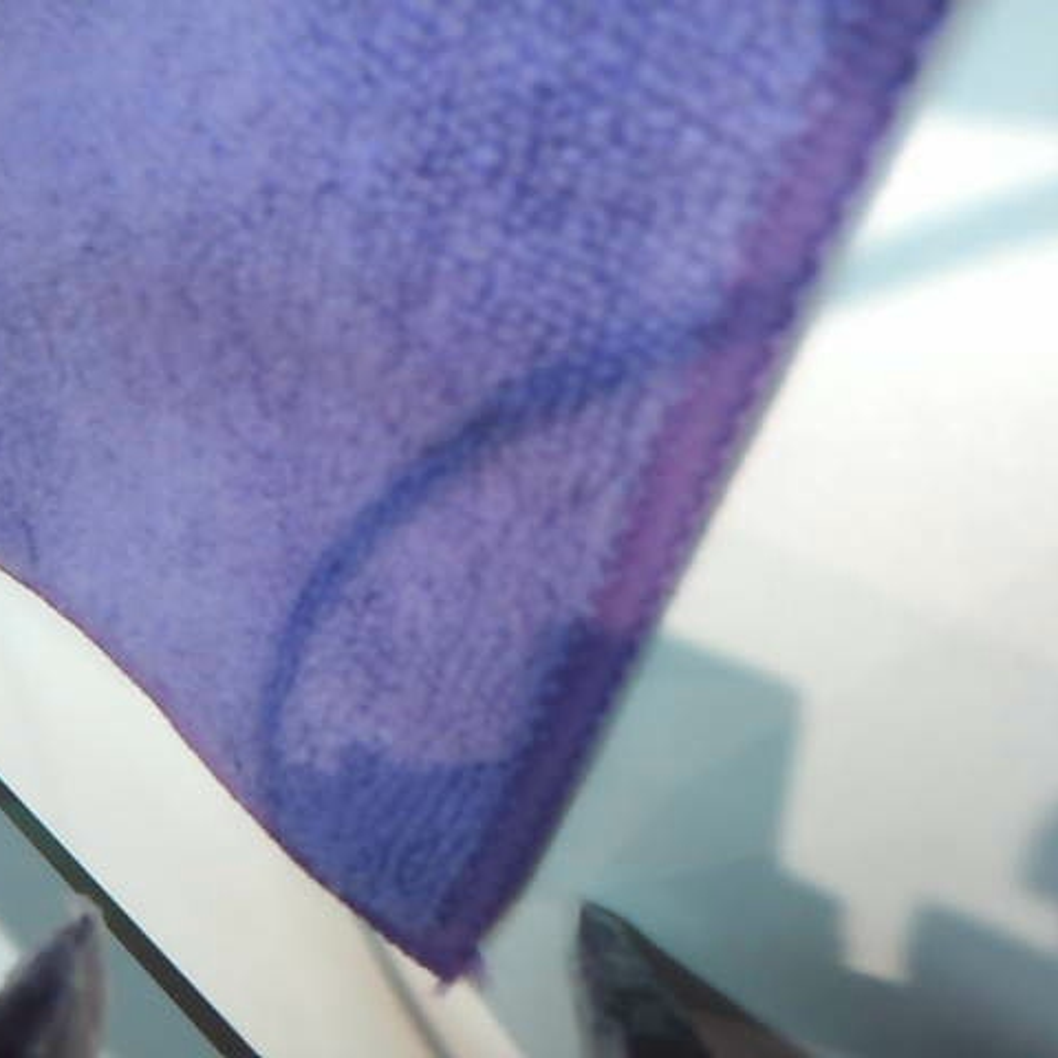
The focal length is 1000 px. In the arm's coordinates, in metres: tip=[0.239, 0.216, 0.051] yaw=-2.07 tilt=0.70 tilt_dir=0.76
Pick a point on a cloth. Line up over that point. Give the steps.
Cloth: pixel (327, 340)
Going straight down, the gripper lands at: (452, 834)
Gap right in the image ≈ -0.013 m
Gap up in the image ≈ 0.052 m
Image right, in the arm's axes = (cos(yaw), sin(yaw)) = (cos(-2.07), sin(-2.07)) = (-0.479, -0.878)
Image up, in the arm's axes = (-sin(yaw), cos(yaw)) = (0.878, -0.479)
Move = gap right · image right + gap up · image up = -0.013 · (-0.479, -0.878) + 0.052 · (0.878, -0.479) = (0.052, -0.013) m
Target = tip + move = (0.239, 0.216) + (0.052, -0.013) = (0.291, 0.203) m
Length of the move = √(0.052² + (-0.013)²) = 0.054 m
Lined up to begin with (within 0.02 m)? 0.054 ≥ 0.02, so no
